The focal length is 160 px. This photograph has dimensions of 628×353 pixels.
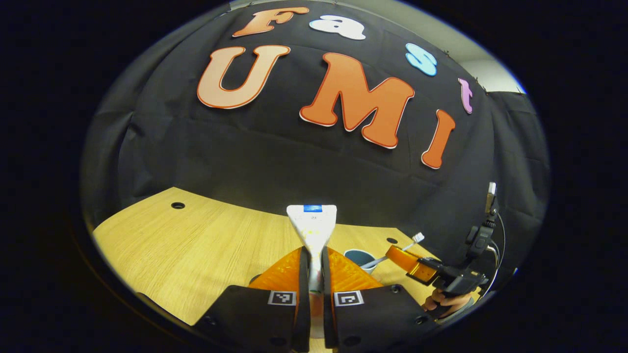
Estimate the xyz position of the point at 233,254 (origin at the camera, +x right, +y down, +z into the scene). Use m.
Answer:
(-0.229, 0.236, 0.360)

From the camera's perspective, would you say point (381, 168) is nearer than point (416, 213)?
Yes

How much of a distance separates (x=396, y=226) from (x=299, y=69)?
0.894 m

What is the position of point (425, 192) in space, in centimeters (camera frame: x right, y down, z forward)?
(54.1, 6.2, 62.0)

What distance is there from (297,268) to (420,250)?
85.1cm

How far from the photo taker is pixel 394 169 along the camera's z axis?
56.6 cm

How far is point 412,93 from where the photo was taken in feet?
1.439

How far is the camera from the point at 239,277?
0.285 m

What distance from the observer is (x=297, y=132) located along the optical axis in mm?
470

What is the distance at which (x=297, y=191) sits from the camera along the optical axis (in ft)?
1.857

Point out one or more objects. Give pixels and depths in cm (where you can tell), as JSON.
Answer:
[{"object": "white toothpaste tube", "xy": [312, 225], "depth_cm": 13.2}, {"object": "white toothbrush", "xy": [416, 239]}, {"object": "wooden desk", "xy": [196, 240], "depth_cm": 34.6}, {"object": "cup", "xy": [360, 257], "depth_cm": 40.0}]

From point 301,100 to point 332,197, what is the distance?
40.4 cm

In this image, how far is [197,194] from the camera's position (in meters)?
0.561

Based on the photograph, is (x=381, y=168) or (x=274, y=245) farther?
(x=381, y=168)

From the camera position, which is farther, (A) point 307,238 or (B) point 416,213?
(B) point 416,213

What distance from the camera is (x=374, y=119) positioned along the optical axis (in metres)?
0.468

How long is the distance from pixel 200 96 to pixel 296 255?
2.011 feet

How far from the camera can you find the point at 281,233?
0.539 metres
